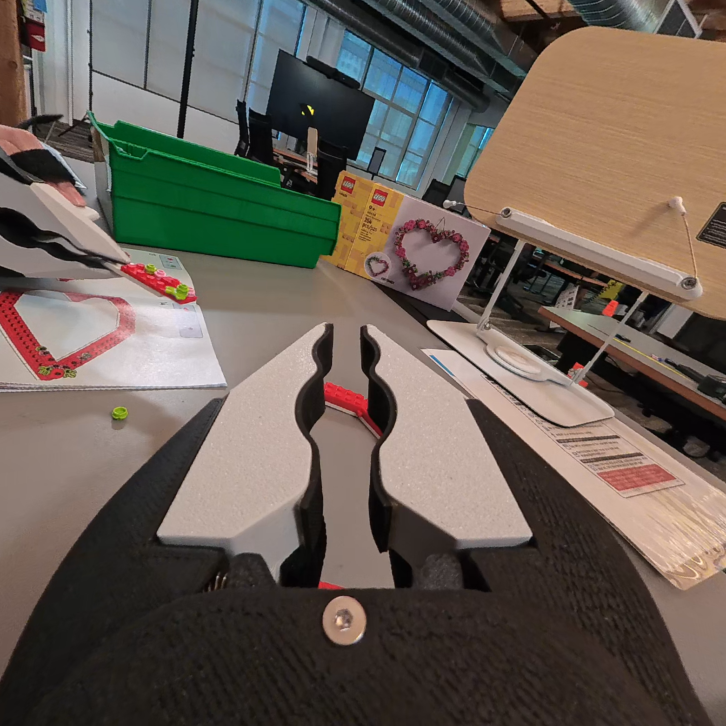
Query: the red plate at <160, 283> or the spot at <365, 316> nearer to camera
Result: red plate at <160, 283>
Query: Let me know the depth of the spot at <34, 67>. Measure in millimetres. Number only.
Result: 3853
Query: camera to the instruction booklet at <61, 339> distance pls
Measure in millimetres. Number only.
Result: 239
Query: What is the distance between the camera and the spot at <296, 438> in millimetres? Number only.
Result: 84
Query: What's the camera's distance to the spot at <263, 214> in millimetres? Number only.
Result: 470
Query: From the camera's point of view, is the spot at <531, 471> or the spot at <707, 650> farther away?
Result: spot at <707, 650>
